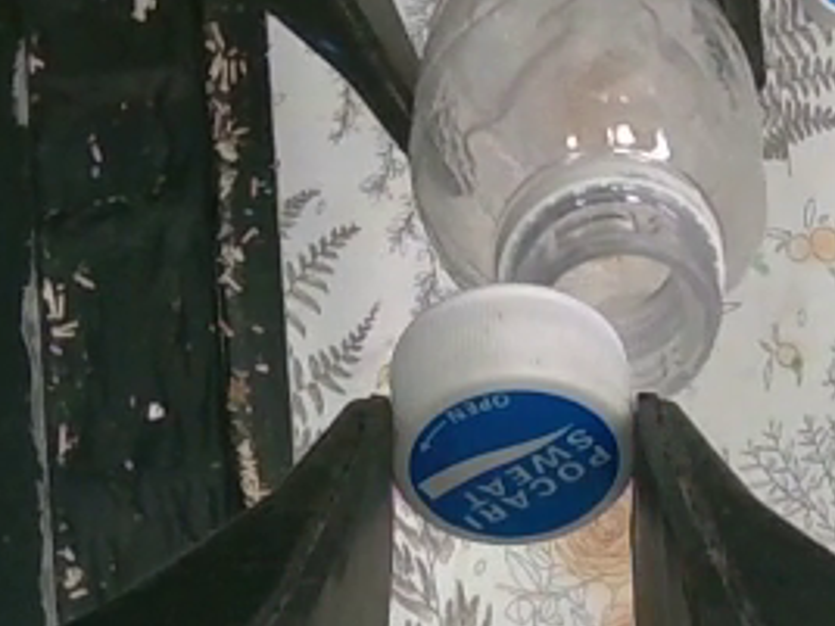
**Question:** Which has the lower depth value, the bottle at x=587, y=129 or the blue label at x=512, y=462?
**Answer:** the blue label

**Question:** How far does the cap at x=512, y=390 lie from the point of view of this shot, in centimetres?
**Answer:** approximately 13.5 cm

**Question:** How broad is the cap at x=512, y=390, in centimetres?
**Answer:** approximately 2.7 cm

